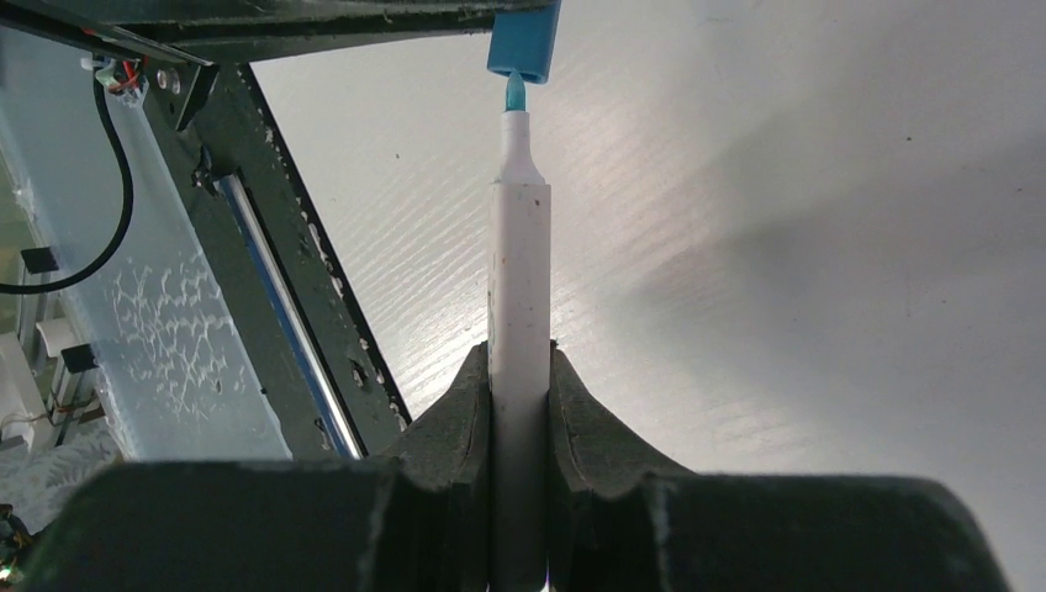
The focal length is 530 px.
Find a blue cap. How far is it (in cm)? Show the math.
Pixel: (523, 43)
Opposite edges: (493, 33), (552, 43)
Size in the image = √((552 - 493)² + (43 - 33)²) = 60 px
True size ≈ 1.1 cm
Distance = focal length · true size / size in the image = 530 · 1.1 / 60 = 9.7 cm
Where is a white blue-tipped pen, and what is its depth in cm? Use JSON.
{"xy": [519, 271], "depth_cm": 10.0}
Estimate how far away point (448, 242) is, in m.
0.200
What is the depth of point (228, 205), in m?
0.295
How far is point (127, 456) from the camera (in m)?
0.585
